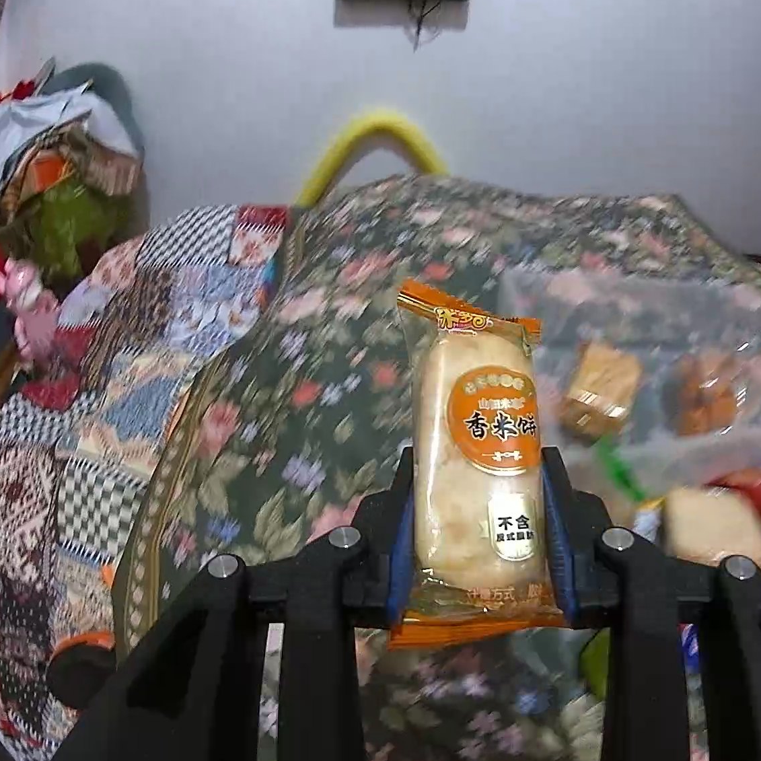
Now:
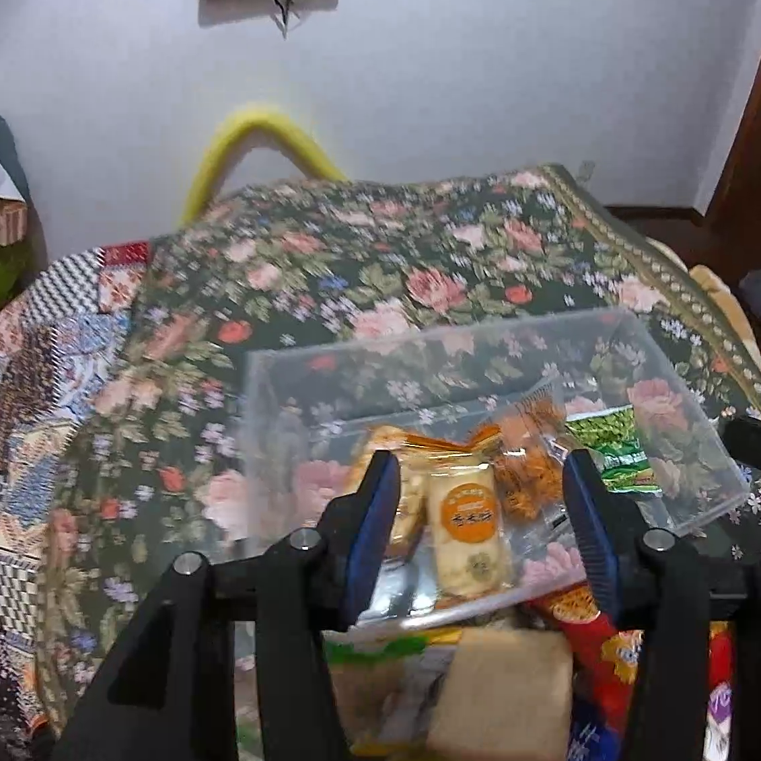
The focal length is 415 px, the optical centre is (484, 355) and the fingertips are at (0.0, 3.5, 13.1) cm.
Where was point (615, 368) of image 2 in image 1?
[736, 345]
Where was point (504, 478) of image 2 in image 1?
[689, 393]
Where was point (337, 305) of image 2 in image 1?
[529, 266]
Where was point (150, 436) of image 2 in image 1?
[356, 339]
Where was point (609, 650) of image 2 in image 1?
out of view
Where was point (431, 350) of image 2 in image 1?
[609, 307]
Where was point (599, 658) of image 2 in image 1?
out of view
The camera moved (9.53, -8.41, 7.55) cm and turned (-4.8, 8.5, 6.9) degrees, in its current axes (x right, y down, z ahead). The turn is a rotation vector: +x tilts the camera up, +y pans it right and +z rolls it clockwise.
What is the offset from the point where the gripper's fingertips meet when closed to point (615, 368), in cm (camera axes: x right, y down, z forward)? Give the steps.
Match in image 1: (736, 345)
Lens distortion: too large to triangulate
Depth by eye ~ 29.9 cm
Right of the camera ~ 9.8 cm
Down from the camera ~ 1.0 cm
From the fingertips = (right, down, depth) - fingertips = (9.8, 1.0, 29.9) - (0.0, 3.5, 13.1) = (9.8, -2.5, 16.8) cm
Is that point where the fingertips would close? no
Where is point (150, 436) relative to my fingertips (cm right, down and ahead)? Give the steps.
Match in image 1: (356, 339)
Lens distortion: too large to triangulate
Depth by eye ~ 22.6 cm
Right of the camera ~ -24.6 cm
Down from the camera ~ 5.9 cm
From the fingertips = (right, down, depth) - fingertips = (-24.6, 5.9, 22.6) - (0.0, 3.5, 13.1) = (-24.6, 2.4, 9.5) cm
Is that point where the fingertips would close? no
